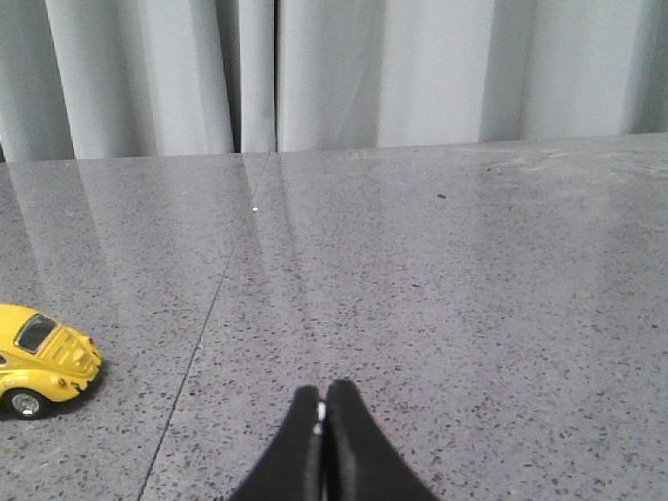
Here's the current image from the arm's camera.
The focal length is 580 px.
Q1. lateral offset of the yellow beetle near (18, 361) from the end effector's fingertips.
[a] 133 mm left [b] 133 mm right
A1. a

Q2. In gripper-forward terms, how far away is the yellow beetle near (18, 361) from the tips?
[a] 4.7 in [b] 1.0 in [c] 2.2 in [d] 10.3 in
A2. a

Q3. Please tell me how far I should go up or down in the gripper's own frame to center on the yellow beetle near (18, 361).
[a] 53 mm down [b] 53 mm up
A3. a

